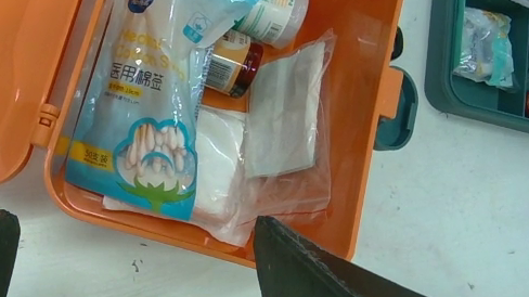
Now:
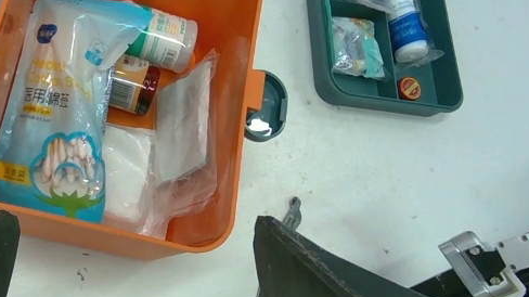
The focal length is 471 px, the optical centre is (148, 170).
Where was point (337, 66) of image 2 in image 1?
[458, 68]
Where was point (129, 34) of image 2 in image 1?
[237, 9]
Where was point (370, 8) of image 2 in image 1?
[512, 1]
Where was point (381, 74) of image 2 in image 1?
[508, 83]
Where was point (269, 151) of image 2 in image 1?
hidden
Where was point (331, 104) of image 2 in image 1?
[439, 111]
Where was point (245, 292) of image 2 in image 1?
out of view
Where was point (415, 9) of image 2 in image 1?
out of view
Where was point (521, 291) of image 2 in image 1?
out of view
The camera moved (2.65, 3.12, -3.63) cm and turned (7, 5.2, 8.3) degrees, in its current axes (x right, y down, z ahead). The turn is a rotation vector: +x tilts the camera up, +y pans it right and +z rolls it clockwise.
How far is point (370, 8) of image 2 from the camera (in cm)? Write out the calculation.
Same point in image 1: (512, 1)
Lens distortion: too large to triangulate
Depth by eye ≈ 47.0 cm
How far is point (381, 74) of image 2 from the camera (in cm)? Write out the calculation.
Same point in image 1: (508, 83)
Lens distortion: too large to triangulate
Depth by eye ≈ 46.1 cm
